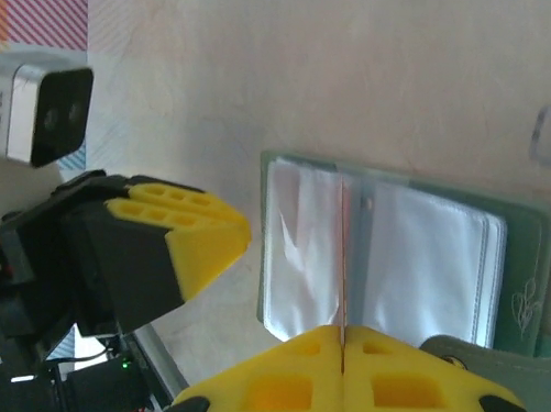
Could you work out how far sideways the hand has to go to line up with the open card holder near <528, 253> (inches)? 2.4 in to the right to line up with the open card holder near <528, 253>.
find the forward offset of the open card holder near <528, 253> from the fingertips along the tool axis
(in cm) Approximately 5.1 cm.
